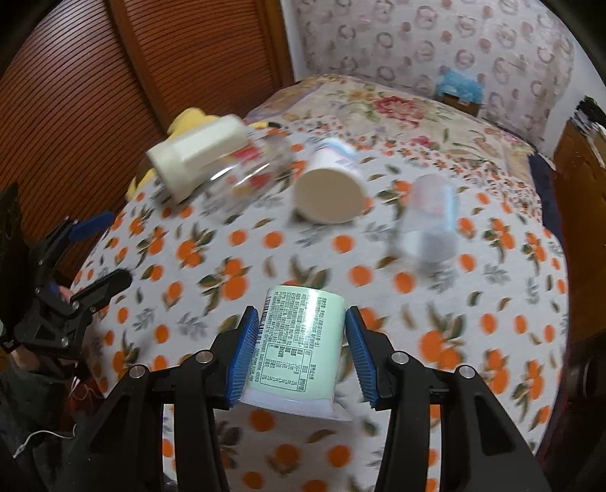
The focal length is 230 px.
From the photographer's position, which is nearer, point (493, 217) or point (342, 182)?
point (342, 182)

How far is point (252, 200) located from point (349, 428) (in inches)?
10.29

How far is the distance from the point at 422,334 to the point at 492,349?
81 millimetres

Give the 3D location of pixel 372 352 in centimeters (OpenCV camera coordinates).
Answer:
(2.8, 3.8, 8.4)

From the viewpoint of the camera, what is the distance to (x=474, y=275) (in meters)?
0.191

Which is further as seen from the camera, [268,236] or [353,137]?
[353,137]

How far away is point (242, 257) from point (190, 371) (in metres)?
0.177

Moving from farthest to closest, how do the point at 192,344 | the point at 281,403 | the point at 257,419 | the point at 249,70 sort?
the point at 249,70 → the point at 192,344 → the point at 257,419 → the point at 281,403

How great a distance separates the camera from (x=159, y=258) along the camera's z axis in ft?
0.836

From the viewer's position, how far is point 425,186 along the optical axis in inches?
7.61

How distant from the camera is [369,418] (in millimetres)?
146

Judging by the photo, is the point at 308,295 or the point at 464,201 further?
the point at 464,201

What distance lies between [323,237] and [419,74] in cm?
198.6

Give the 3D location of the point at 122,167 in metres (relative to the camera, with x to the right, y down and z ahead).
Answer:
(-0.669, -0.328, 0.633)

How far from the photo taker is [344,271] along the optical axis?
0.215 m

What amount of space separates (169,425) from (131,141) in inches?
35.61

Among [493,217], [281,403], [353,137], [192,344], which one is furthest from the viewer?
[353,137]

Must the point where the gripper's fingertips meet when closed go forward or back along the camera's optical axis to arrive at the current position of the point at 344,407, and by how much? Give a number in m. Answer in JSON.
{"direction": "forward", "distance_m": 0.025}

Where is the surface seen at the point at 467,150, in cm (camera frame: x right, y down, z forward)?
(65.7, -41.4, 68.1)

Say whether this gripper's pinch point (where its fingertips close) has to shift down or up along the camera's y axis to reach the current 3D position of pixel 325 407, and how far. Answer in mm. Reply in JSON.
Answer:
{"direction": "down", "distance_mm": 30}

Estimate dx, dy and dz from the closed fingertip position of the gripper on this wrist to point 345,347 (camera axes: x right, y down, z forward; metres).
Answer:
(0.035, 0.040, 0.051)

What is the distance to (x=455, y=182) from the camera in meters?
0.257

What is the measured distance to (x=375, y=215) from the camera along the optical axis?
243 millimetres

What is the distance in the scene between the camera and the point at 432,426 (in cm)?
13.1

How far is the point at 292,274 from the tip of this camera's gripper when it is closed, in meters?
0.094

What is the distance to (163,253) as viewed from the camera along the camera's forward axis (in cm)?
25.8

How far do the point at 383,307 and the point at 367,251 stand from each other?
5.9 cm
